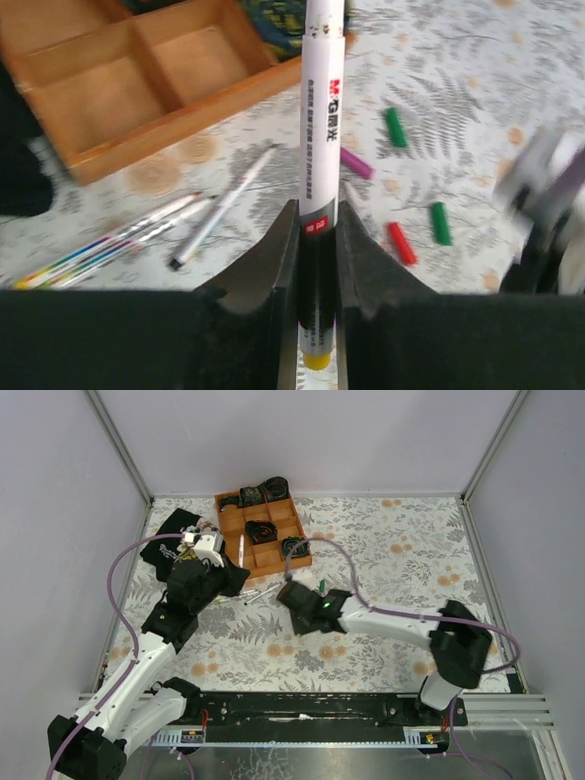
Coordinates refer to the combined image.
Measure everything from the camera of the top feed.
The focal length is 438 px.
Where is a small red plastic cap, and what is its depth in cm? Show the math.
Pixel: (401, 243)
Endpoints: (389, 222), (412, 265)
Size in the image = √((412 − 389)² + (265 − 222)²) = 49 px
Physical size ≈ 4.3 cm
Distance = focal length × physical size / size in the image = 438 × 4.3 / 49 = 38.4 cm
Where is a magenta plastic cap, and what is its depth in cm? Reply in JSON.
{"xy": [355, 163], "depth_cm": 40.6}
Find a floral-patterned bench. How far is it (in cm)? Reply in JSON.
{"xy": [483, 45], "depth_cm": 53.8}
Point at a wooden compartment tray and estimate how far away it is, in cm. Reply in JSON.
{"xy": [200, 120], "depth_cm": 35.3}
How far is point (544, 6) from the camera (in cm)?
61.4
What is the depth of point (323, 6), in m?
0.095
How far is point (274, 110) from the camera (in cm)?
40.5
